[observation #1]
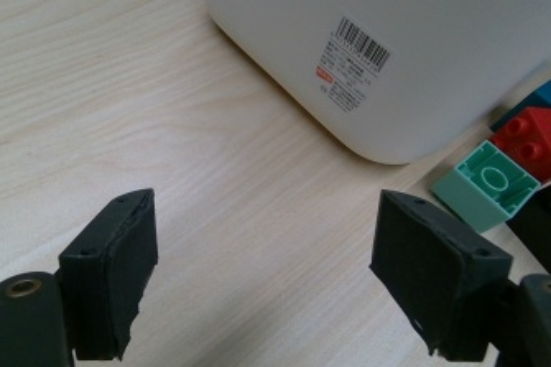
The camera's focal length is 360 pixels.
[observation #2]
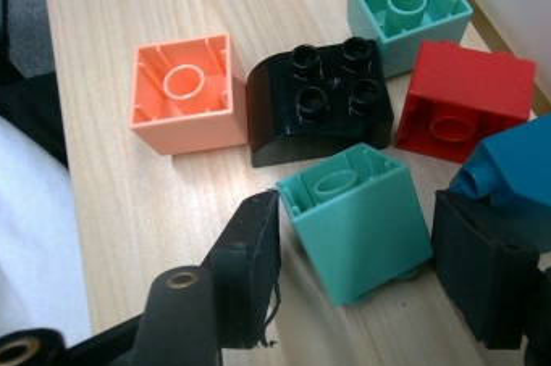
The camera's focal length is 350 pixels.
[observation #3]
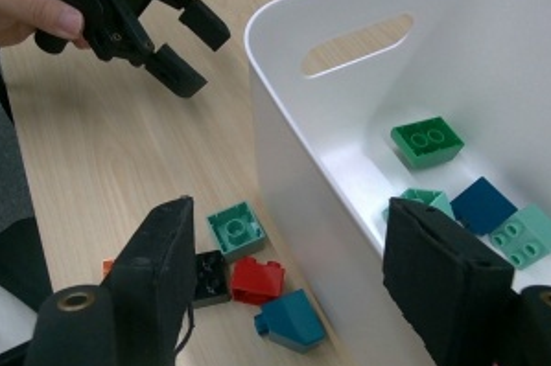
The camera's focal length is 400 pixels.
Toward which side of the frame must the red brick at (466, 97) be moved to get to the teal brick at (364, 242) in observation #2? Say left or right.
left
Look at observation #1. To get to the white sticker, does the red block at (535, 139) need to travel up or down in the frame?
up
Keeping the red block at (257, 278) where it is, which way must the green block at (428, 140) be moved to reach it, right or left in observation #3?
left
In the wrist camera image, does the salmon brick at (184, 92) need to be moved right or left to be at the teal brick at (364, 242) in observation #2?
right
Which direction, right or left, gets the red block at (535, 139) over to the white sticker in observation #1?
left
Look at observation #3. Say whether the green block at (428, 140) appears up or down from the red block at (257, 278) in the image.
up
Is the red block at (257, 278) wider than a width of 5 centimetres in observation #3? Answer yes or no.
No
